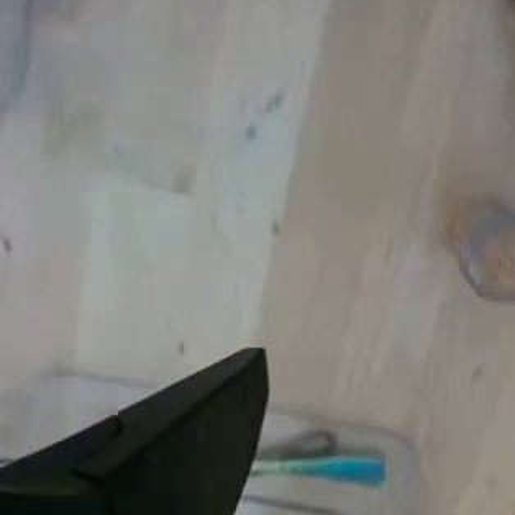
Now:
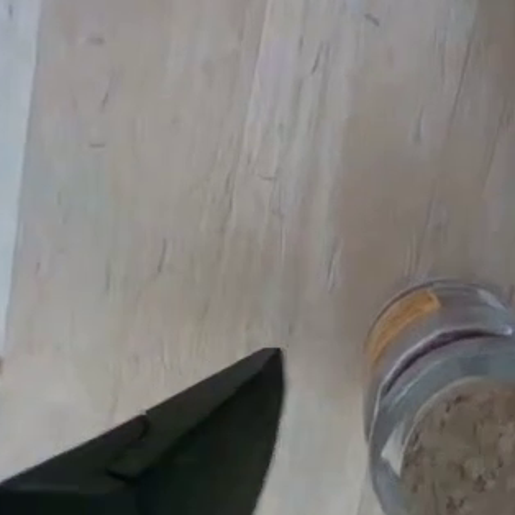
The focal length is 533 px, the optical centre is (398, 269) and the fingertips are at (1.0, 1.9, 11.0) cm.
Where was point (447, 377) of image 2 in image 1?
[494, 229]
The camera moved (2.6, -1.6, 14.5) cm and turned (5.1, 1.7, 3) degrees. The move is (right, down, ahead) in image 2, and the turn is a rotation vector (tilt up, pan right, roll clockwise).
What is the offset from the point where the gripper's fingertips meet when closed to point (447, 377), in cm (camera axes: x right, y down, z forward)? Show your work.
Same point in image 1: (494, 229)
Lens distortion: small
Corrected for the turn = (494, 229) rotated by (-5.1, -1.7, -3) degrees = (477, 272)
Shift in y = 272 - 377 = -105 px
Pixels from centre = 272 - 269 = 3 px
Depth = (focal length * move down - pixels from centre * move ahead) / shift = (533 * (-1.6) - 3 * 14.5) / (-105) = (-852.8 - 43.5) / (-105) = -896.3 / (-105) = 8.5 cm
Right of the camera = (x - centre x) * depth / focal length = (447 - 398) * 8.5 / 533 = 0.8 cm
Down from the camera = (y - centre y) * depth / focal length = (377 - 269) * 8.5 / 533 = 1.7 cm
From the fingertips = (right, down, depth) - fingertips = (0.8, 1.7, 8.5) - (1.0, 1.9, 11.0) = (-0.2, -0.2, -2.5) cm
Between the fingers? yes
